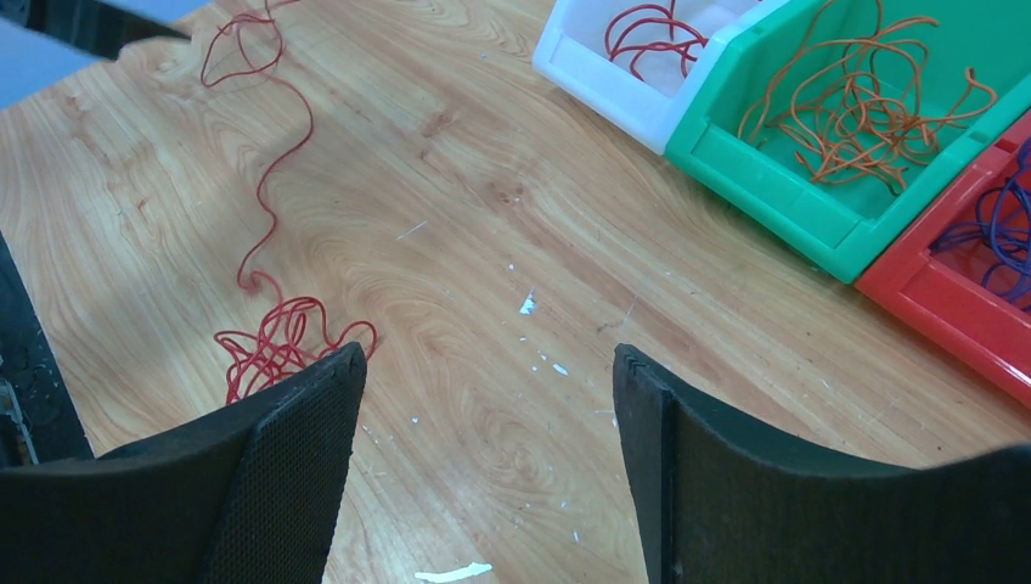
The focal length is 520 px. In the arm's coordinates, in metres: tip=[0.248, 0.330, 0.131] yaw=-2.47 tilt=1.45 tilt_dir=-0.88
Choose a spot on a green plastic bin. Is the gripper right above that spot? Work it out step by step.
Green plastic bin: at (839, 222)
Going straight down, the gripper lands at: (525, 467)
Gap right in the picture ≈ 0.156 m
Gap up in the picture ≈ 0.098 m
Picture right, in the arm's axes = (cos(yaw), sin(yaw)) = (cos(-2.47), sin(-2.47)) = (-0.783, -0.622)
Picture up, in the arm's axes = (-sin(yaw), cos(yaw)) = (0.622, -0.783)
Move = gap right × picture right + gap up × picture up = 0.156 × (-0.783, -0.622) + 0.098 × (0.622, -0.783) = (-0.061, -0.174) m
Target = tip + move = (0.248, 0.330) + (-0.061, -0.174) = (0.187, 0.156) m
Length of the move = √((-0.061)² + (-0.174)²) = 0.184 m
Lined up (within 0.02 m)? 0.184 ≥ 0.02, so no
